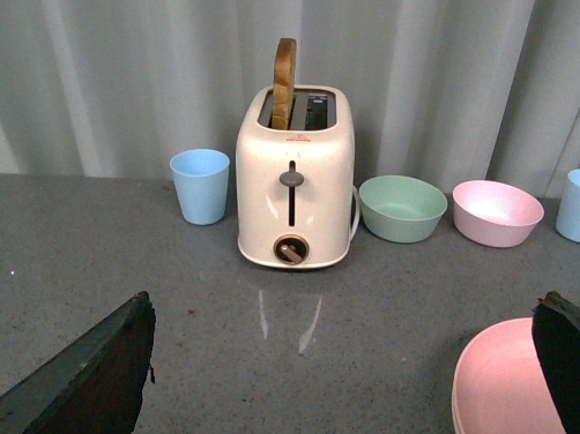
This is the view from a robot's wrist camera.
i need the depth for the spot at (548, 305)
[cm] No need to be exact. Digits only. 9
What distance separates the spot at (473, 249) from the camera (cm)? No need to be exact. Digits only. 60
Tell me how far into the scene the spot at (184, 53) sits, measured from the camera. [cm] No need to be exact. Digits only. 63
Checking: how far is the spot at (572, 180) from my camera right now (cm)? No need to be exact. Digits only. 60
Estimate the distance from the camera to the spot at (450, 29). [cm] No need to be exact. Digits only. 62
For the spot at (579, 323) and the spot at (572, 278), whose distance to the camera is larger? spot at (572, 278)
Say how far the spot at (548, 305) is from the spot at (473, 249). [cm] No need to be exact. Digits only. 54
